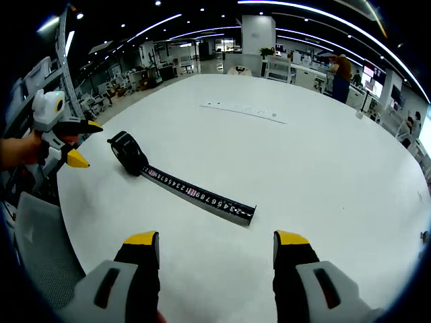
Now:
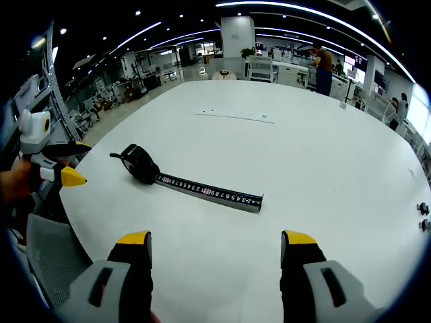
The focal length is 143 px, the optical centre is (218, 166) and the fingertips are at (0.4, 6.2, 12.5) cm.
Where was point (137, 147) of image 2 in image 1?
[126, 134]
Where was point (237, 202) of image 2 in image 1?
[223, 211]
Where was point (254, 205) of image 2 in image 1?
[244, 217]
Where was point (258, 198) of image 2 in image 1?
[250, 209]
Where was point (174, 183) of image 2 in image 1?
[159, 178]
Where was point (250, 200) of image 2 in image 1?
[239, 210]
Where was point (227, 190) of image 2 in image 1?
[214, 194]
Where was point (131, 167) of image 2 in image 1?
[118, 155]
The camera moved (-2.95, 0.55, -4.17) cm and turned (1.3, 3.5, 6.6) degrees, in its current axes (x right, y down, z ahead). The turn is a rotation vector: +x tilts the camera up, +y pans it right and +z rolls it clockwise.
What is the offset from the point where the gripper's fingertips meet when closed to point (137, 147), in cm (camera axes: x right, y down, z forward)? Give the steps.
In image 1: (126, 134)
Lens distortion: too large to triangulate
Depth by eye ≈ 27.4 cm
Right of the camera ≈ -17.5 cm
Down from the camera ≈ -4.3 cm
From the fingertips = (right, down, depth) - fingertips = (-17.5, -4.3, 27.4) - (0.4, 6.2, 12.5) = (-17.9, -10.5, 14.9) cm
If I closed now, would that point be between the fingertips? no
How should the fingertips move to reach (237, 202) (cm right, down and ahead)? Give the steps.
In image 1: (223, 211)
Lens distortion: small
With the camera's turn undone = (223, 211) rotated by (-1.3, -3.5, -6.6) degrees = (220, 214)
Disparity in x = 220 - 237 = -17 px
Pixels from centre = 220 - 218 = 2 px
Depth = (focal length * move right - pixels from centre * move ahead) / disparity = (143 * (-2.95) - 2 * (-4.17)) / (-17) = (-421.85 - (-8.34)) / (-17) = -413.51 / (-17) = 24.3 cm
Right of the camera ≈ 3.4 cm
Down from the camera ≈ 6.4 cm
From the fingertips = (right, down, depth) - fingertips = (3.4, 6.4, 24.3) - (0.4, 6.2, 12.5) = (3.0, 0.2, 11.8) cm
If I closed now, would that point be between the fingertips? no
